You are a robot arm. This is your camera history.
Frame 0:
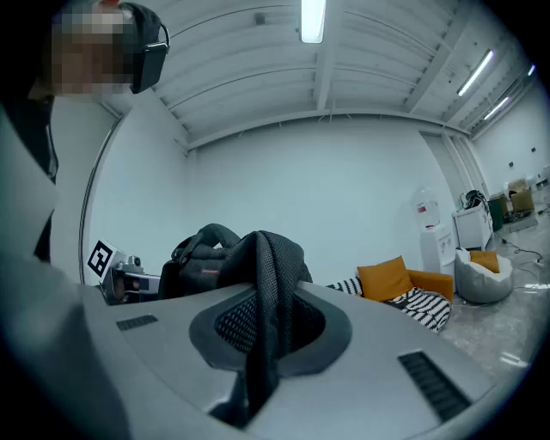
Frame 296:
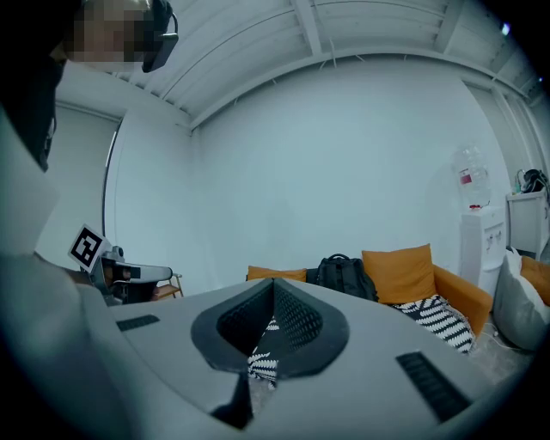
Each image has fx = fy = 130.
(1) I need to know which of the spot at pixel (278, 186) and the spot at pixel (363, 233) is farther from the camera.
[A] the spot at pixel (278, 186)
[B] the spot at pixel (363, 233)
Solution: [A] the spot at pixel (278, 186)
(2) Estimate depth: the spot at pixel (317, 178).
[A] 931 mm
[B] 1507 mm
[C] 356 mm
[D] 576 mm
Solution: [A] 931 mm
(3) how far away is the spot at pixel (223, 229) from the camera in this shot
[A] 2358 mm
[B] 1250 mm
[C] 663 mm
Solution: [B] 1250 mm
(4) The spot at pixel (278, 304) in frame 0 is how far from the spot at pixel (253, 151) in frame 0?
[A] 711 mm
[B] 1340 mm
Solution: [B] 1340 mm
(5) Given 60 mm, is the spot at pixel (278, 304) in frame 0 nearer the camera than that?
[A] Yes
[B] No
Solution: [B] No
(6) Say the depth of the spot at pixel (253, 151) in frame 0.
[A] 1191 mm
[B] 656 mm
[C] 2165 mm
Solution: [A] 1191 mm
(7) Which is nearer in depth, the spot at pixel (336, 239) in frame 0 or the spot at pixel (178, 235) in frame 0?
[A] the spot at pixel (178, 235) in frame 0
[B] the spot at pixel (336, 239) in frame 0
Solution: [B] the spot at pixel (336, 239) in frame 0
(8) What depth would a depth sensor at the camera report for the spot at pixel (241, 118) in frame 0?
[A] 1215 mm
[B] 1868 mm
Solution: [A] 1215 mm
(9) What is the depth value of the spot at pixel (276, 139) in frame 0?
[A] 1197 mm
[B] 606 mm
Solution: [A] 1197 mm
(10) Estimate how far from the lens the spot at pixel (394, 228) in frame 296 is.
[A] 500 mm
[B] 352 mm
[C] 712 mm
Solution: [C] 712 mm
